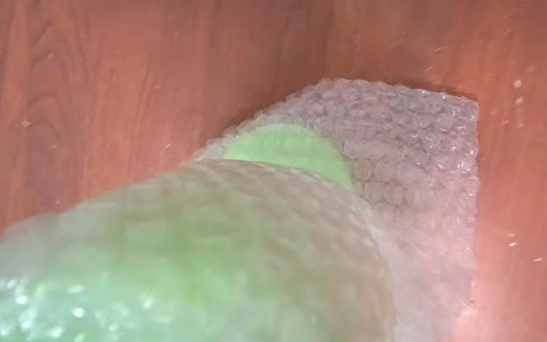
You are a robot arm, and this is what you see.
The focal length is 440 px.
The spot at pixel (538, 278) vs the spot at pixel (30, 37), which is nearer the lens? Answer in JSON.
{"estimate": "spot at pixel (538, 278)"}

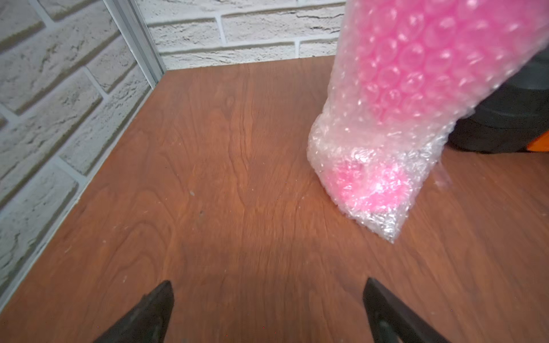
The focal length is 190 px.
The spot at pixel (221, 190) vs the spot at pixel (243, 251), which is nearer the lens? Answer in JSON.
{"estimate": "spot at pixel (243, 251)"}

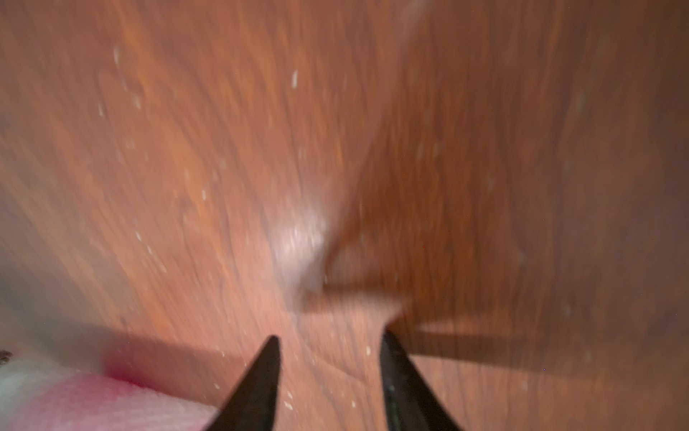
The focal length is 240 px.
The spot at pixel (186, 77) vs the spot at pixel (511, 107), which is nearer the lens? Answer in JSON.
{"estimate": "spot at pixel (511, 107)"}

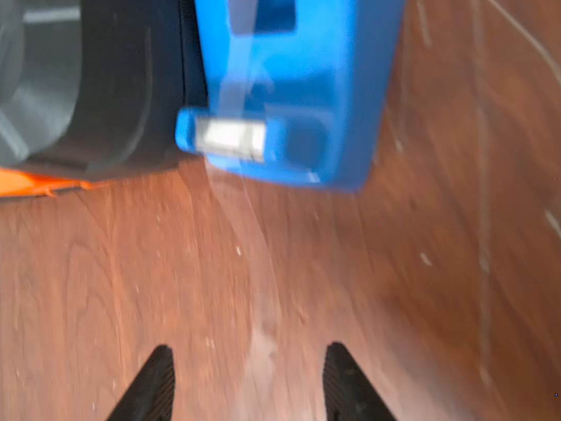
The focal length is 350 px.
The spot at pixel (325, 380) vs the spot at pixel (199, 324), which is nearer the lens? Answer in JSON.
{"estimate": "spot at pixel (325, 380)"}

